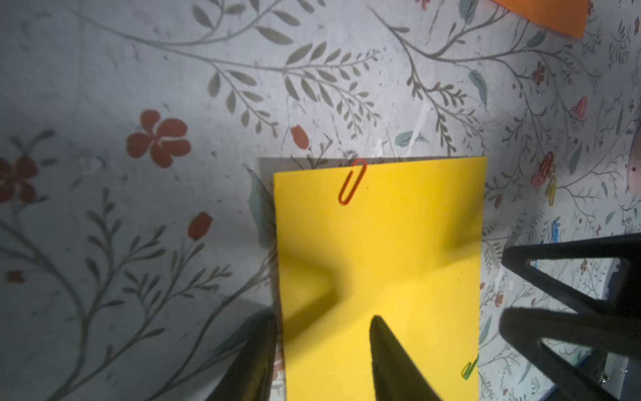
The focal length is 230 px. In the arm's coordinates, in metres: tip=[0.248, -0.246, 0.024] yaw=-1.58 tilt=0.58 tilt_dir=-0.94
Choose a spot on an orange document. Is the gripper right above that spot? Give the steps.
Orange document: at (562, 15)
Going straight down, the gripper lands at: (310, 313)
Error right in the picture ≈ 0.204 m
Error up in the picture ≈ 0.166 m
Picture right, in the arm's axes = (cos(yaw), sin(yaw)) = (cos(-1.58), sin(-1.58)) = (-0.009, -1.000)
Picture up, in the arm's axes = (-sin(yaw), cos(yaw)) = (1.000, -0.009)
Move = error right × picture right + error up × picture up = 0.204 × (-0.009, -1.000) + 0.166 × (1.000, -0.009) = (0.164, -0.205) m
New position = tip + move = (0.248, -0.246) + (0.164, -0.205) = (0.412, -0.451) m
Length of the move = √(0.164² + (-0.205)²) = 0.263 m
Lined up (within 0.02 m)? 0.263 ≥ 0.02, so no
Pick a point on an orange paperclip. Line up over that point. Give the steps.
Orange paperclip: at (344, 202)
Going straight down, the gripper lands at: (310, 313)
Error right in the picture ≈ 0.018 m
Error up in the picture ≈ 0.047 m
Picture right, in the arm's axes = (cos(yaw), sin(yaw)) = (cos(-1.58), sin(-1.58)) = (-0.009, -1.000)
Picture up, in the arm's axes = (-sin(yaw), cos(yaw)) = (1.000, -0.009)
Move = error right × picture right + error up × picture up = 0.018 × (-0.009, -1.000) + 0.047 × (1.000, -0.009) = (0.047, -0.018) m
New position = tip + move = (0.248, -0.246) + (0.047, -0.018) = (0.295, -0.264) m
Length of the move = √(0.047² + (-0.018)²) = 0.050 m
Lined up already (within 0.02 m)? 0.050 ≥ 0.02, so no
